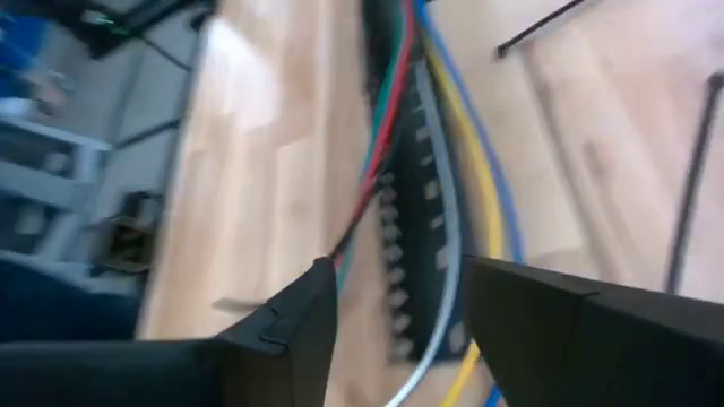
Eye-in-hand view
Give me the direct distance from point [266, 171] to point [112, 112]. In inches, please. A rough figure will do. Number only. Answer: 110
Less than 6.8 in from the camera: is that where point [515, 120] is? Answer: No.
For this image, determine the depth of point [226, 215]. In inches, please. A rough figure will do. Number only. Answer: 13
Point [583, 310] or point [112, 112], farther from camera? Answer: point [112, 112]
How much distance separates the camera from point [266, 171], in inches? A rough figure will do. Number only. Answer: 14
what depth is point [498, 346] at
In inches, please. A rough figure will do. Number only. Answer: 3
